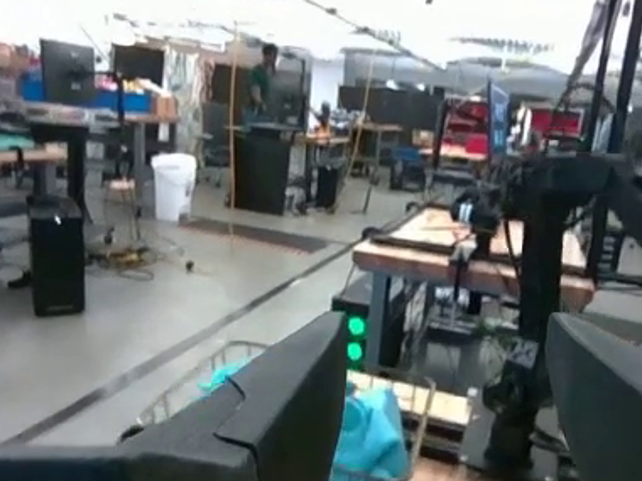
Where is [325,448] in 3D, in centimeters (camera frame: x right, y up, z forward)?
(0.1, -3.2, 8.6)

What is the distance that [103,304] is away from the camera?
3541 mm

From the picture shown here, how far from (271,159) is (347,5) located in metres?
1.762

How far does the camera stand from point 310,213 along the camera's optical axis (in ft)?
20.582

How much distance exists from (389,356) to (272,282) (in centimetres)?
195.8

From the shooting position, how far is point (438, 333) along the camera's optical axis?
2783mm

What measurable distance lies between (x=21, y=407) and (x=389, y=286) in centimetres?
162.6

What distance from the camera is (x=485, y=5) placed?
528.4cm

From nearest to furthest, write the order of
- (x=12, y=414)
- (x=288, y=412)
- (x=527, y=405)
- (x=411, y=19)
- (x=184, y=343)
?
(x=288, y=412)
(x=527, y=405)
(x=12, y=414)
(x=184, y=343)
(x=411, y=19)

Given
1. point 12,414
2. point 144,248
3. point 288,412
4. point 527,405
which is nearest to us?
point 288,412

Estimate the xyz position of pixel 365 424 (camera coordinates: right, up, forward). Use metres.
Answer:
(0.050, -0.202, 0.598)

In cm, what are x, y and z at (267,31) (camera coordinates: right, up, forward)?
(-54.2, 220.6, 591.9)

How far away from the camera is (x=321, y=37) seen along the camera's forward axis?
19.170 ft

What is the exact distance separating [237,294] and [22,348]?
128.9 centimetres

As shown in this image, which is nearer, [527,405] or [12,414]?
[527,405]

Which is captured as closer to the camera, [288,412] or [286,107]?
[288,412]

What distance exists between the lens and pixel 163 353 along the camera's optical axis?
2.963m

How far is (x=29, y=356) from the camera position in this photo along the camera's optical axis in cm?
285.3

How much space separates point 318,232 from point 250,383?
18.093 feet

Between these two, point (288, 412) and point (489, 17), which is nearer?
point (288, 412)

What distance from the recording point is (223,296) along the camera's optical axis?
379.7 centimetres

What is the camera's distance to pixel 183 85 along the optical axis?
232.67 inches

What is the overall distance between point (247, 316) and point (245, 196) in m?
2.741
